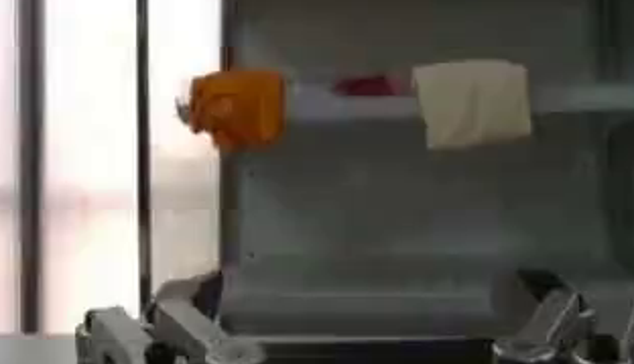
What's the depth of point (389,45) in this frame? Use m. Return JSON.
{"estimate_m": 1.63}
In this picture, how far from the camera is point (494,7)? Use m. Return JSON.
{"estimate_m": 1.58}
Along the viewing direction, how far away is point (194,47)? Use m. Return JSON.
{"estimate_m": 1.49}
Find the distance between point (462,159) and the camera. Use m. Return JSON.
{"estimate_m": 1.57}
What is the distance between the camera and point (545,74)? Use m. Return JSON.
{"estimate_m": 1.57}
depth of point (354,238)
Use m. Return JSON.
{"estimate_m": 1.63}
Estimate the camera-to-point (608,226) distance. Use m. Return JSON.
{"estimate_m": 1.51}
